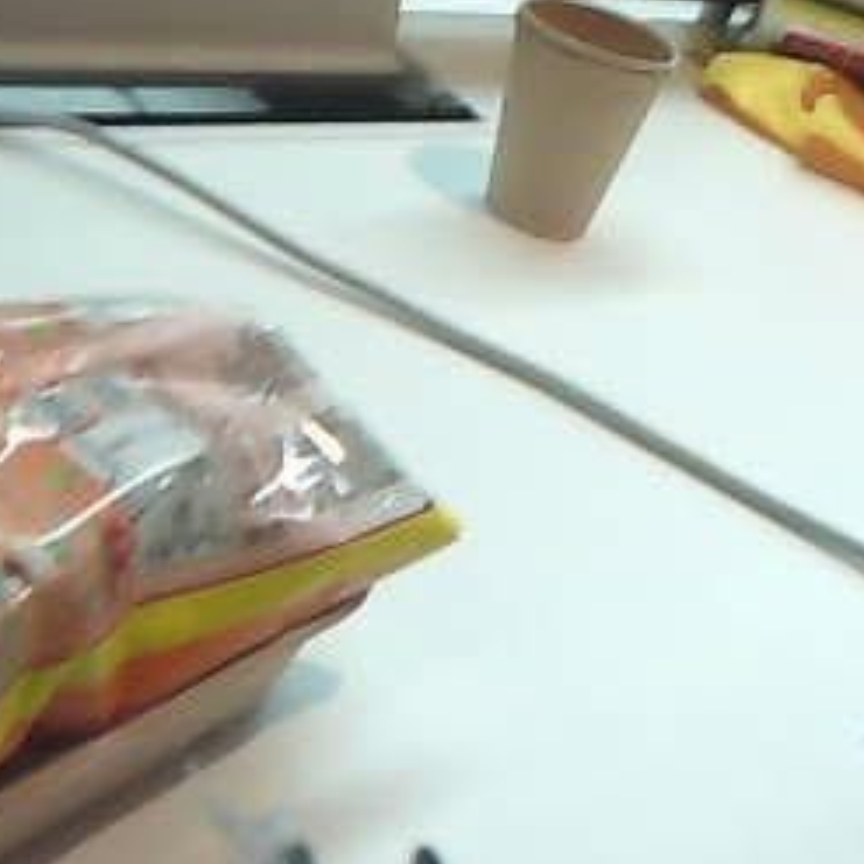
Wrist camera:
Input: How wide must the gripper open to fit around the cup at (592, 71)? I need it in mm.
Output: About 60 millimeters across.
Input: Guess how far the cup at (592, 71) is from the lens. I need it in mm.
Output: Roughly 709 millimeters from the viewpoint.
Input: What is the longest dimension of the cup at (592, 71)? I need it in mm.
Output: Best guess, 111 millimeters.
